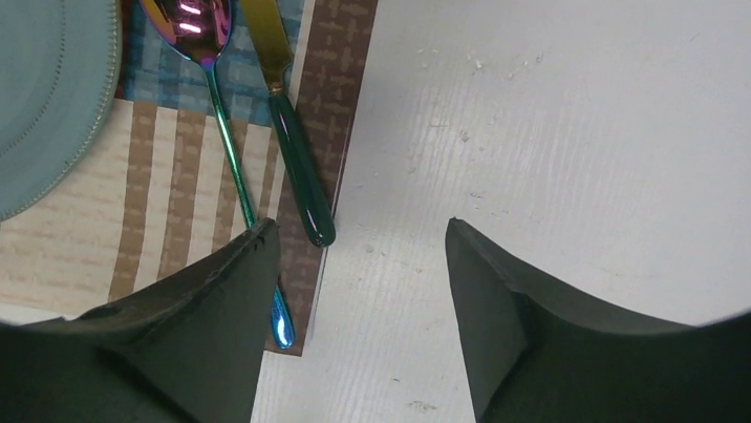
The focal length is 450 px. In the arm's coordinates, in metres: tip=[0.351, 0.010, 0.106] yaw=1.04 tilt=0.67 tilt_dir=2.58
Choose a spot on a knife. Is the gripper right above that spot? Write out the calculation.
Knife: pixel (282, 98)
Where the gripper would land: (360, 174)
Gap right in the picture ~ -0.037 m
Gap up in the picture ~ 0.040 m
Picture right, in the arm's axes = (cos(yaw), sin(yaw)) = (cos(1.04), sin(1.04)) = (0.506, 0.862)
Picture up, in the arm's axes = (-sin(yaw), cos(yaw)) = (-0.862, 0.506)
Move = gap right * picture right + gap up * picture up = -0.037 * (0.506, 0.862) + 0.040 * (-0.862, 0.506) = (-0.053, -0.012) m
Goal = tip + move = (0.351, 0.010) + (-0.053, -0.012) = (0.298, -0.002) m
Length of the move = sqrt((-0.053)**2 + (-0.012)**2) = 0.054 m
Lined up (within 0.02 m)? 0.054 >= 0.02, so no
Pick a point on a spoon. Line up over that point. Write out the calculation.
Spoon: pixel (196, 14)
Where the gripper would land: (360, 174)
Gap right in the picture ~ -0.071 m
Gap up in the picture ~ 0.076 m
Picture right, in the arm's axes = (cos(yaw), sin(yaw)) = (cos(1.04), sin(1.04)) = (0.506, 0.862)
Picture up, in the arm's axes = (-sin(yaw), cos(yaw)) = (-0.862, 0.506)
Move = gap right * picture right + gap up * picture up = -0.071 * (0.506, 0.862) + 0.076 * (-0.862, 0.506) = (-0.101, -0.023) m
Goal = tip + move = (0.351, 0.010) + (-0.101, -0.023) = (0.250, -0.013) m
Length of the move = sqrt((-0.101)**2 + (-0.023)**2) = 0.104 m
Lined up already (within 0.02 m)? 0.104 >= 0.02, so no
